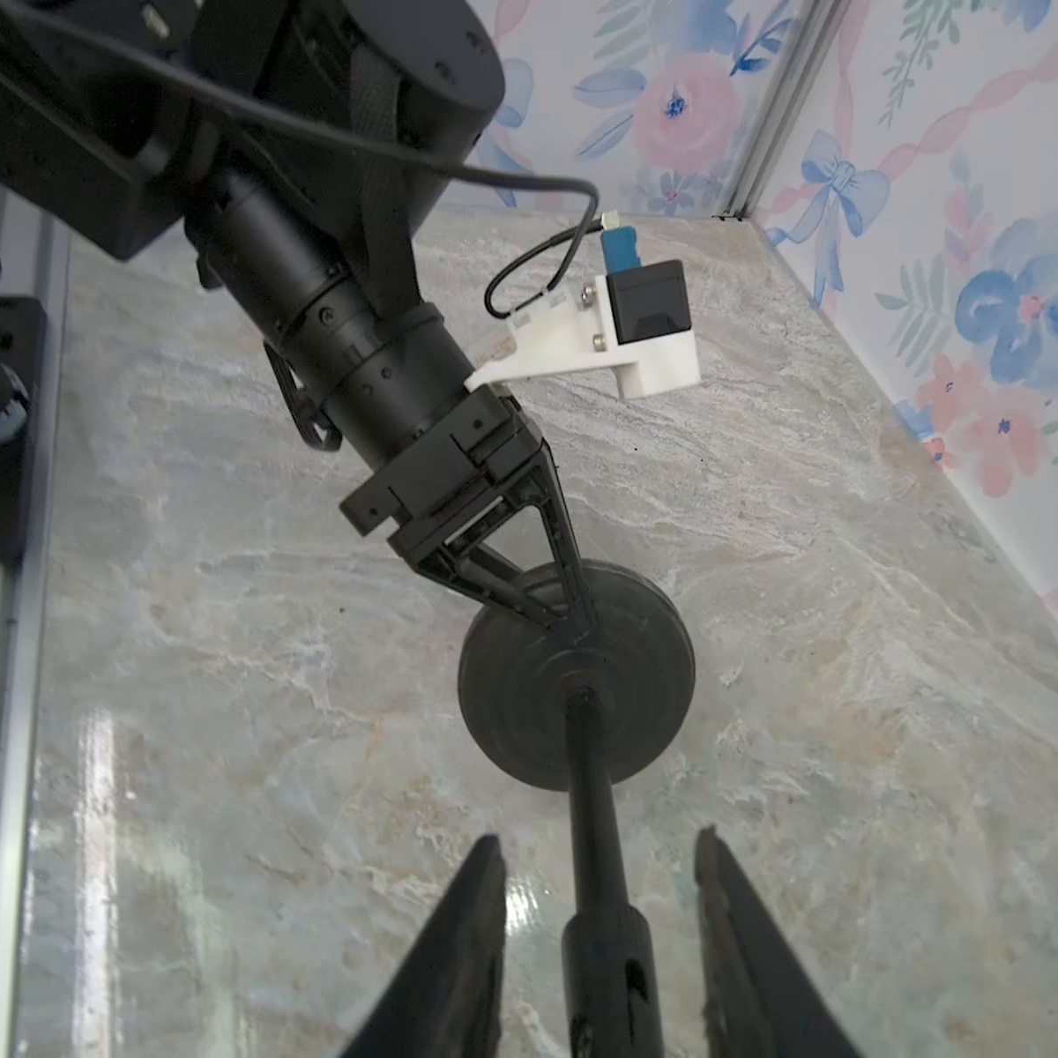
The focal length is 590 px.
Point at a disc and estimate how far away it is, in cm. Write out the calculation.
Position in the image: (518, 670)
Endpoints: (471, 732), (686, 632)
Apparent span = √((686 − 471)² + (732 − 632)²) = 237 px
True span ≈ 10.5 cm
Depth = focal length × true span / apparent span = 590 × 10.5 / 237 = 26.1 cm
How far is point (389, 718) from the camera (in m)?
0.337
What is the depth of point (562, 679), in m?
0.263
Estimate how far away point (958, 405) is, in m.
0.608
